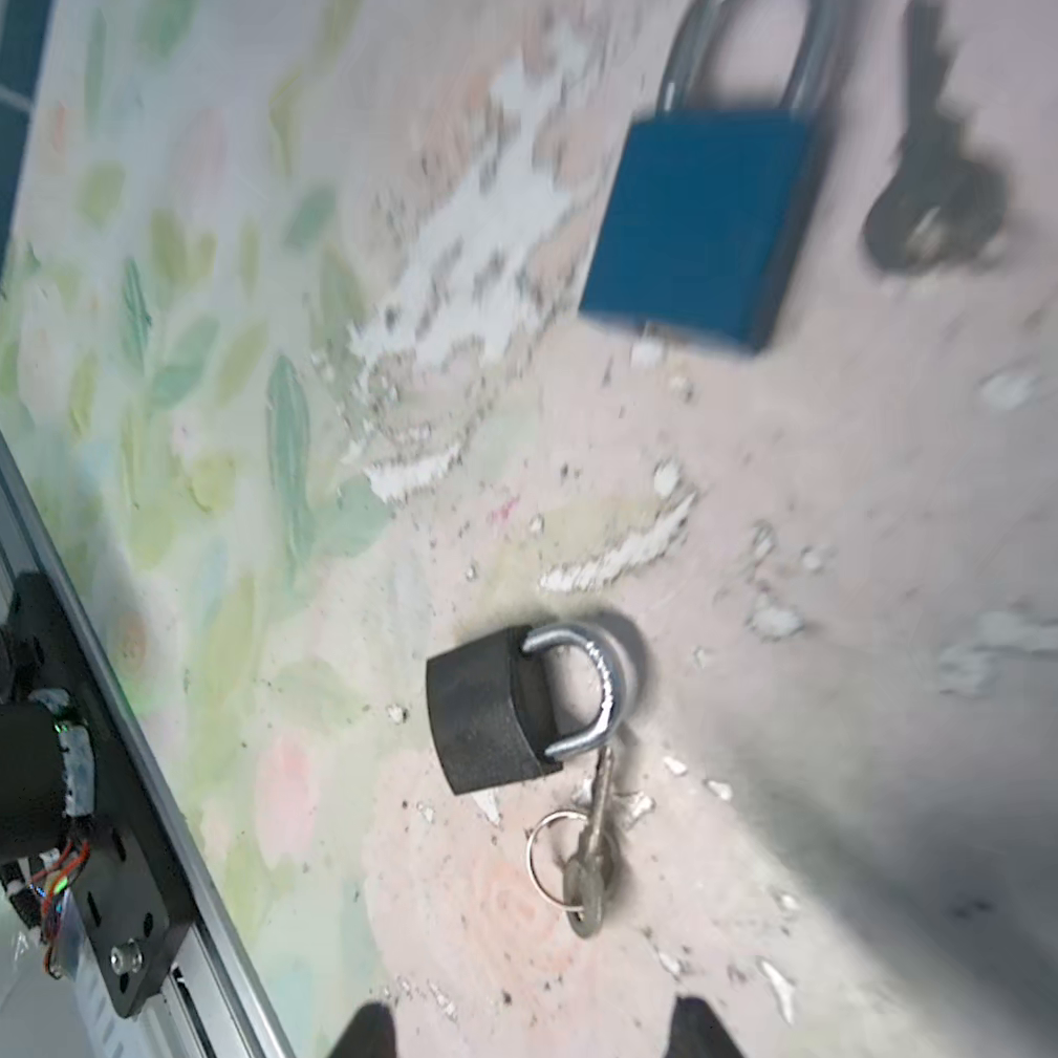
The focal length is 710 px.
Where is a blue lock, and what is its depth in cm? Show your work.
Pixel: (716, 176)
Opposite edges: (634, 124), (819, 176)
Span in pixels = √((819 - 634)² + (176 - 124)²) = 192 px
True span ≈ 3.5 cm
Depth = focal length × true span / span in pixels = 710 × 3.5 / 192 = 12.9 cm
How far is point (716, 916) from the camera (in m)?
0.14
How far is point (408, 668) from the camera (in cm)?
19.2
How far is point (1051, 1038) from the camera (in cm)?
10.6
